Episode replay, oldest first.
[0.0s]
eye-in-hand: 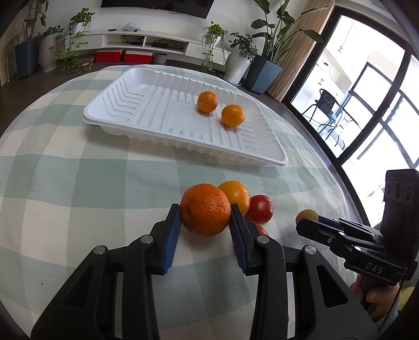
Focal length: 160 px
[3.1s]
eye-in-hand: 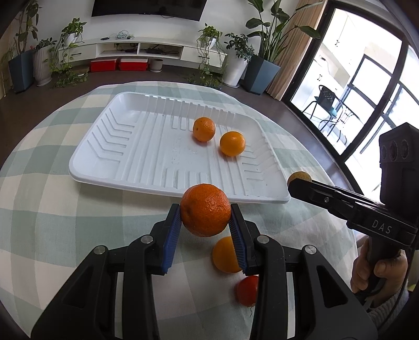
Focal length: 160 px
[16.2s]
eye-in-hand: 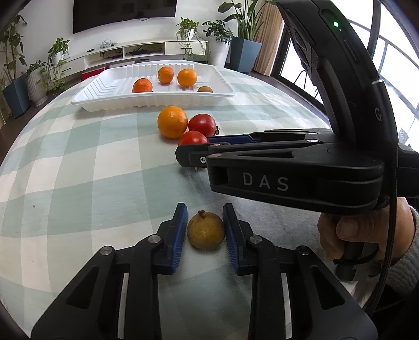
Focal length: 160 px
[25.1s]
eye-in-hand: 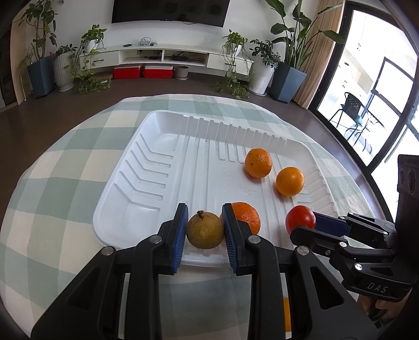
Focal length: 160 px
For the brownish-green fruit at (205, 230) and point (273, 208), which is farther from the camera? point (273, 208)
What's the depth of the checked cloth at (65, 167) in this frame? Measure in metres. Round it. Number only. 0.15
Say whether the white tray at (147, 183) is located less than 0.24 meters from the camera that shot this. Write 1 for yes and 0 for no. 1
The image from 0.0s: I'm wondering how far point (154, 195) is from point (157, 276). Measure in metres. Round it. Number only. 0.07
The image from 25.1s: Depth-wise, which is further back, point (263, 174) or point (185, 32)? point (185, 32)
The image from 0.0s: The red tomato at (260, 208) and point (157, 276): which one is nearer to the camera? point (157, 276)
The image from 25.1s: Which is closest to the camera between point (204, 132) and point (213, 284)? point (213, 284)
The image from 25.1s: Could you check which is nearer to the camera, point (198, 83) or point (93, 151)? point (93, 151)
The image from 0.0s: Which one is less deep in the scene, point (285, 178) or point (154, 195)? point (154, 195)
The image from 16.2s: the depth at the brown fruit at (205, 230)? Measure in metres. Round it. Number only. 0.10
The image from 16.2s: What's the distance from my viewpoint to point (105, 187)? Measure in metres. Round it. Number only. 0.13
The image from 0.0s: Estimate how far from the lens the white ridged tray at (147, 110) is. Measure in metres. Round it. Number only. 0.22
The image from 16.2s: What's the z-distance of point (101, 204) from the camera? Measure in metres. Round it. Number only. 0.12
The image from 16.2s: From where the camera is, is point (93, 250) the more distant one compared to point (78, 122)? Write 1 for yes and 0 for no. 0
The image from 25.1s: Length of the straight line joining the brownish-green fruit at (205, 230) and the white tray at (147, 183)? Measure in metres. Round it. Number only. 0.10
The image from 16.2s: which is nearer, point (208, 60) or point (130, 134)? point (130, 134)
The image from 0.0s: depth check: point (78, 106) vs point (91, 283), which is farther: point (78, 106)
